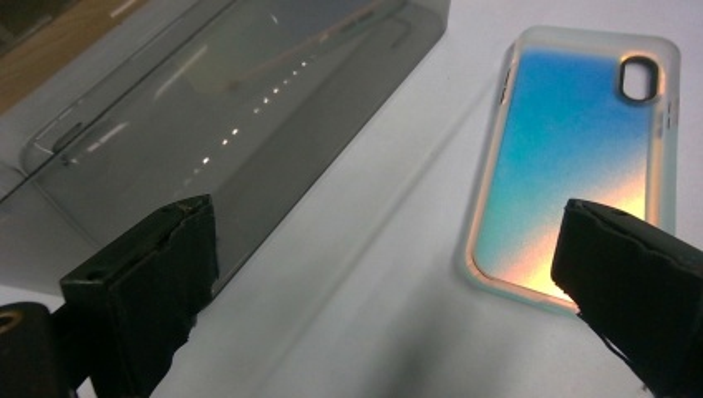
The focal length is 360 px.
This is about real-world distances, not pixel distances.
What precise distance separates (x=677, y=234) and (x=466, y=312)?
93 mm

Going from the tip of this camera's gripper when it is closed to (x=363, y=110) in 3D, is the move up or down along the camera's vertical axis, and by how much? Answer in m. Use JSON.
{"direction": "up", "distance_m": 0.055}

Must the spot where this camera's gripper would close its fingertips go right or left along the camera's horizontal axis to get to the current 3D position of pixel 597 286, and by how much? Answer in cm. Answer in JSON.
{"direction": "right", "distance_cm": 4.3}

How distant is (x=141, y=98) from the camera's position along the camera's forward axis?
220 mm

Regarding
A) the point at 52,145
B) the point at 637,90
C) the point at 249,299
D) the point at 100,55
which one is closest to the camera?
the point at 249,299

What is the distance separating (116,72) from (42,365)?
241mm

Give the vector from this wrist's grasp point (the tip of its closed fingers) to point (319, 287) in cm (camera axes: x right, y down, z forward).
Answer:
(-2.4, 3.1, 4.3)

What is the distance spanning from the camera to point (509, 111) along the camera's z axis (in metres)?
0.182

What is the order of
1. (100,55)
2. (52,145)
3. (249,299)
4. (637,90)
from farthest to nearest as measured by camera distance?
(100,55), (52,145), (637,90), (249,299)

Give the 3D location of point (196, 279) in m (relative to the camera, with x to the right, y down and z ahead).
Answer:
(-0.034, 0.017, 0.078)

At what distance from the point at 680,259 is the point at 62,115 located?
0.293 meters

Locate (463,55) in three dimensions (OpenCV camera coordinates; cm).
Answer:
(6.3, -8.1, 20.3)

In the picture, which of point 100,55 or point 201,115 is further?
point 100,55

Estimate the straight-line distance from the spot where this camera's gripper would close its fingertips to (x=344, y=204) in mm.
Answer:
60

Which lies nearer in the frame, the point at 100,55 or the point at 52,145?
the point at 52,145

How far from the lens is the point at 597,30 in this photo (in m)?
0.200

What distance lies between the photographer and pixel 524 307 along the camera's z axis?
143mm

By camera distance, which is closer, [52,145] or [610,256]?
[610,256]

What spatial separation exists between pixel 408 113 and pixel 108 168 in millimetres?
168

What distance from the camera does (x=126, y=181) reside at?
194 mm

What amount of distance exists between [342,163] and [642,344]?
0.137 m

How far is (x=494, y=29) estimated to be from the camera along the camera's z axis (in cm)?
20.9

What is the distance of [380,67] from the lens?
8.03 inches

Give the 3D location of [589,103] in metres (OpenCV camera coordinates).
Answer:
(0.119, -0.048, 0.178)

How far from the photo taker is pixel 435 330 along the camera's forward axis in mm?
143

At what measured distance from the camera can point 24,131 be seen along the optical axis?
0.220m
